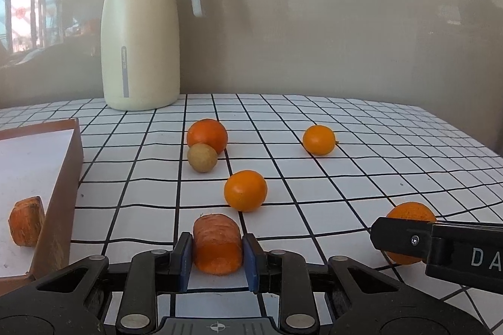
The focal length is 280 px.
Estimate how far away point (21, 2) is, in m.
0.416
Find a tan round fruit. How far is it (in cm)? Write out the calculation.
Location: (202, 158)
Edge pixels: (187, 158), (217, 158)
Size in pixels = 217 - 187 = 30 px
Physical size ~ 2.7 cm
Distance = focal length * physical size / size in pixels = 280 * 2.7 / 30 = 25.2 cm
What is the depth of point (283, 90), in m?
0.559
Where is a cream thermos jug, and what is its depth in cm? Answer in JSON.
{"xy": [141, 37], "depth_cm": 37.2}
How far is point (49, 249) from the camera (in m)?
0.120
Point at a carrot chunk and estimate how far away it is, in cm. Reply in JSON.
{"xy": [217, 244], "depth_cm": 13.5}
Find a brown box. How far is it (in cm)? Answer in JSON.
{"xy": [62, 191], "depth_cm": 16.6}
